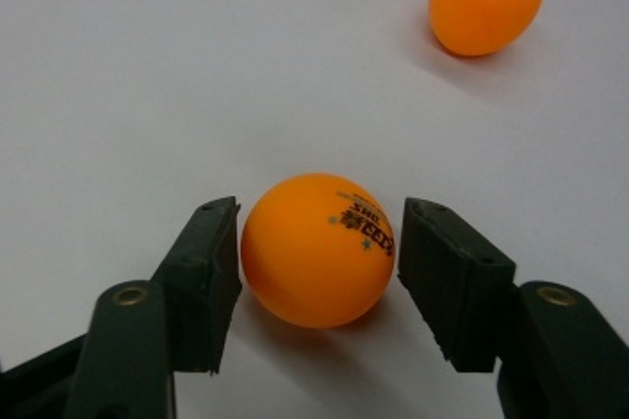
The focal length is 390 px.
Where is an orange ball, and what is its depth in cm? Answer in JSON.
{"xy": [318, 250], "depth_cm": 8.0}
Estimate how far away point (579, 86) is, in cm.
15.7
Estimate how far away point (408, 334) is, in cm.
11.2
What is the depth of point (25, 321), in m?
0.109
